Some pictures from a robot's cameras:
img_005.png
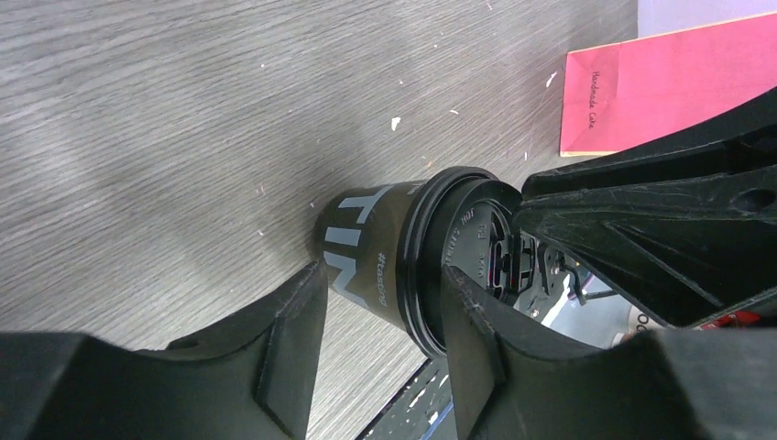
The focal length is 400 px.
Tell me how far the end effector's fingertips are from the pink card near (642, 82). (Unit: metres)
0.372

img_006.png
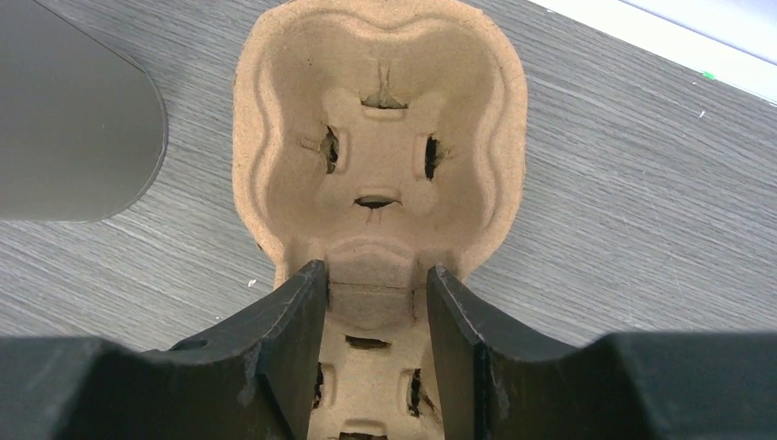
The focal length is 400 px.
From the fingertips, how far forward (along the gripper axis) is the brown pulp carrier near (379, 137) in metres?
0.065

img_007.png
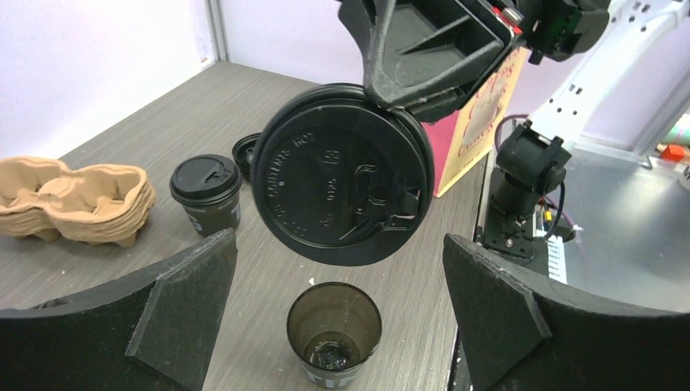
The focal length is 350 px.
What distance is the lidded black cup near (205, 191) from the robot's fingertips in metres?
0.321

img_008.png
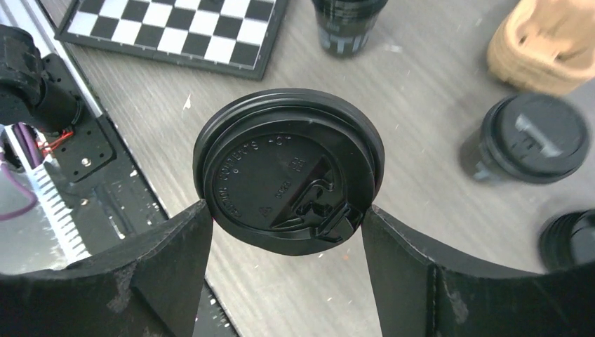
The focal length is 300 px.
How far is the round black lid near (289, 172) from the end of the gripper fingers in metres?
0.027

